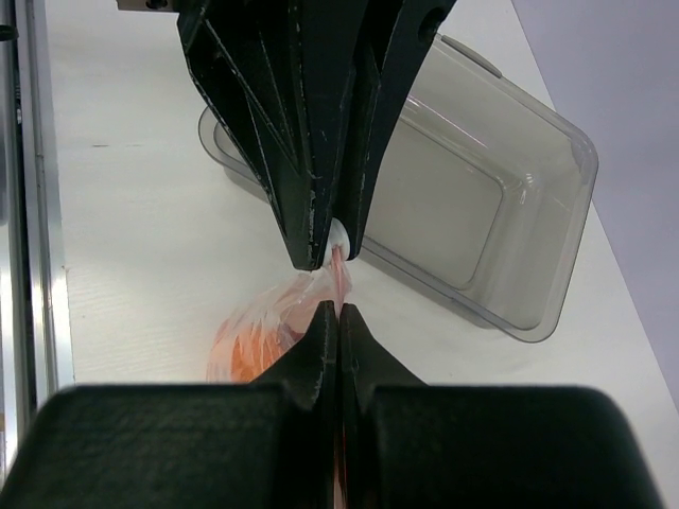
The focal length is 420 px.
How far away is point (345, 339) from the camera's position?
0.350 ft

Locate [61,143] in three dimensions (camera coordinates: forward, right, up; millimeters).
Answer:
(439, -302, 123)

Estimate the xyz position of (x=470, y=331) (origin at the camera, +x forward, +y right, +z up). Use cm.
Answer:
(51.0, 15.6, -8.9)

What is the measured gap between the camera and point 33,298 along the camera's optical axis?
39.2 centimetres

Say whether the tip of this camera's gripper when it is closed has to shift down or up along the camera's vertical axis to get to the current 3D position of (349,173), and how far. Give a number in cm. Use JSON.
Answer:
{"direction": "up", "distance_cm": 4.5}

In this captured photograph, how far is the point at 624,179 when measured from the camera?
0.583 m

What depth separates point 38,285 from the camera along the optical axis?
0.397 meters

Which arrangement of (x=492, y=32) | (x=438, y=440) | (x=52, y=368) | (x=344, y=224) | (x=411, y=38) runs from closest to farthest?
(x=438, y=440)
(x=411, y=38)
(x=344, y=224)
(x=52, y=368)
(x=492, y=32)

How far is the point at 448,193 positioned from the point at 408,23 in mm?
482

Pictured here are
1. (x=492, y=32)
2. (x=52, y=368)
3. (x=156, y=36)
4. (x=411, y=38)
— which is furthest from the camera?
(x=492, y=32)

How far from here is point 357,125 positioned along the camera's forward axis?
11.5 cm

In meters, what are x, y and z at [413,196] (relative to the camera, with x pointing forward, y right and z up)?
(0.543, 0.091, 0.081)

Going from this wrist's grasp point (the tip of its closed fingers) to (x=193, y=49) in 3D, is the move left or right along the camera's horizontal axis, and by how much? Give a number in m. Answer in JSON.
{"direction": "left", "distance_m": 0.044}

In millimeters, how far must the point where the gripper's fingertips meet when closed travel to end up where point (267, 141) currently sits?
63

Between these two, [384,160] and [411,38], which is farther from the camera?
[384,160]

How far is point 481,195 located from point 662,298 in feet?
0.921

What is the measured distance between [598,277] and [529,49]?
1.314 feet

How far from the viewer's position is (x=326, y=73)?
0.311ft

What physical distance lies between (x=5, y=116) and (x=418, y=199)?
473 millimetres

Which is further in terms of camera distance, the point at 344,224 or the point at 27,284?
the point at 27,284

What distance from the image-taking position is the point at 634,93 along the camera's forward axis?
0.551 meters

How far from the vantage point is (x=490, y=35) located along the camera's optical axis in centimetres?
68.3

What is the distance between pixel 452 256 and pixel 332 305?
0.420 m

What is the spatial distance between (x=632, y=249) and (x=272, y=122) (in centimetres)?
63.7

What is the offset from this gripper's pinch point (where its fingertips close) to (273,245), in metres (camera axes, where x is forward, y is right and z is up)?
(0.321, -0.078, 0.035)

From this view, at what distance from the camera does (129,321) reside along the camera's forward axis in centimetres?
40.7
